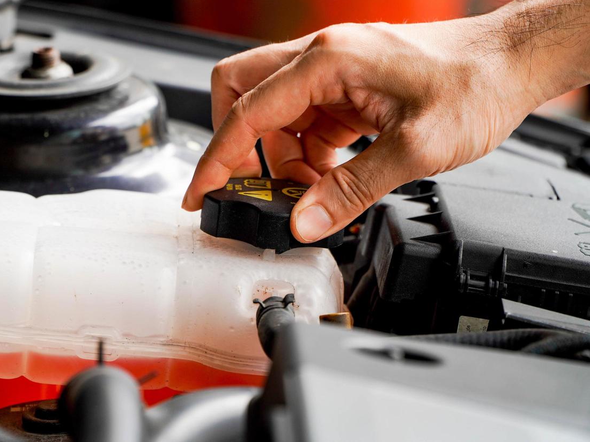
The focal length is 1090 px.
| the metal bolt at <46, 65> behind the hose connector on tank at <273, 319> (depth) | 0.19 m |
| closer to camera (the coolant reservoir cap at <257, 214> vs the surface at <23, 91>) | The coolant reservoir cap at <257, 214> |
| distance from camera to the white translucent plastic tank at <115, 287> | 0.51 m |
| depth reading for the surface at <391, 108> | 0.54 m |
